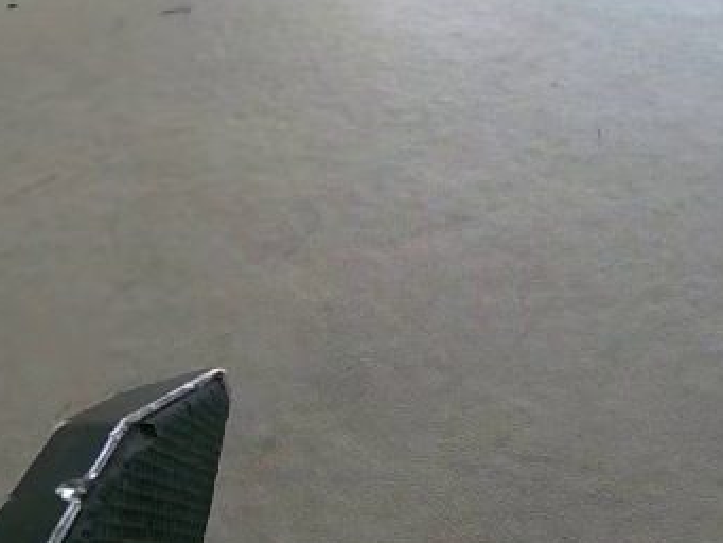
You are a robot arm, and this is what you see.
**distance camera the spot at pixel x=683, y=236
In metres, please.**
Around 0.171 m

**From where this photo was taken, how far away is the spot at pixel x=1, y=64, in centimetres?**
Around 25.3 cm

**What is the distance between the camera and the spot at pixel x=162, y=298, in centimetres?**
Around 17.1 cm

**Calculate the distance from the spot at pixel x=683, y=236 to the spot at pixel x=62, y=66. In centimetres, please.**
Around 17.6 cm

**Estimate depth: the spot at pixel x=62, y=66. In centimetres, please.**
Around 24.8 cm

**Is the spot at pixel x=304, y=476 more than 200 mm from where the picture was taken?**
Nope

